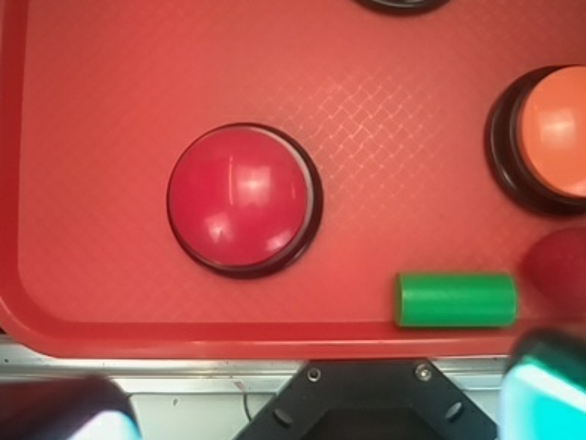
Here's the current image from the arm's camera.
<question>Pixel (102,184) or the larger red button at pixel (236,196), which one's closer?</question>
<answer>larger red button at pixel (236,196)</answer>
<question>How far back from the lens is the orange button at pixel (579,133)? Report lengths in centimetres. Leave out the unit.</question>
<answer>24.4</answer>
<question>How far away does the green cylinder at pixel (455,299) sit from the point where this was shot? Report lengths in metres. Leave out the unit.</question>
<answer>0.256</answer>
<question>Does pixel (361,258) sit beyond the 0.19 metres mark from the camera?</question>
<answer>Yes</answer>
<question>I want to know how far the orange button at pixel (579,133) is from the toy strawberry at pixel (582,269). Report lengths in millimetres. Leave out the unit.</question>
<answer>72</answer>
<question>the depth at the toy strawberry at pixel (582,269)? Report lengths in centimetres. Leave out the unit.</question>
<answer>24.9</answer>
